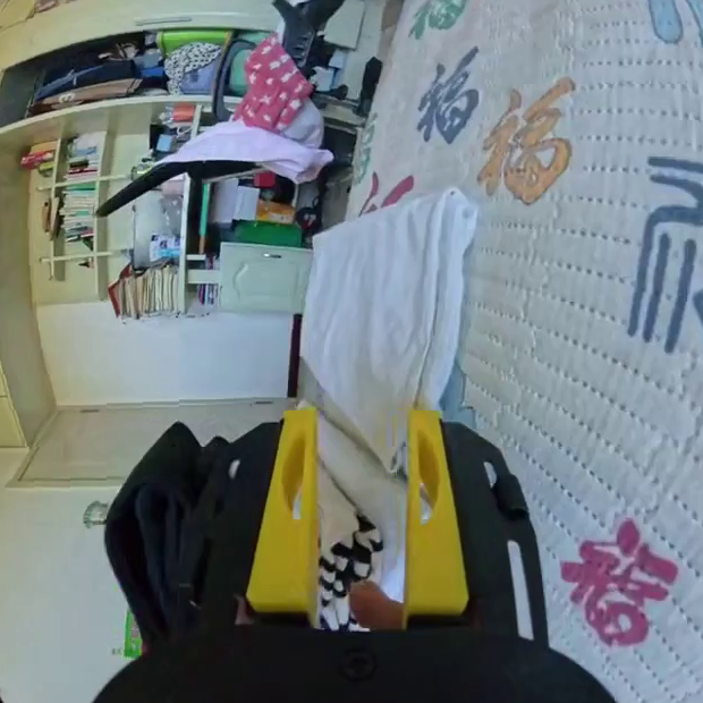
<question>please estimate depth for the spot at pixel 257,341
(Unit: m) Reply in plain English.</question>
<answer>Roughly 2.3 m.</answer>
<question>I want to know how far the spot at pixel 203,346 is from the camera. (Unit: m) Reply in plain English.</question>
<answer>About 2.2 m.</answer>
<question>Along the viewing direction, how far away is the spot at pixel 86,303 (m)? Reply in plain English.</question>
<answer>Its depth is about 1.8 m.</answer>
<question>Relative to the camera, is the spot at pixel 468,417 farther off than the spot at pixel 237,193? Return a boolean.</question>
<answer>false</answer>
<question>At what distance from the camera does the spot at pixel 155,312 appear (m)? Reply in plain English.</question>
<answer>The spot at pixel 155,312 sits about 1.6 m away.</answer>
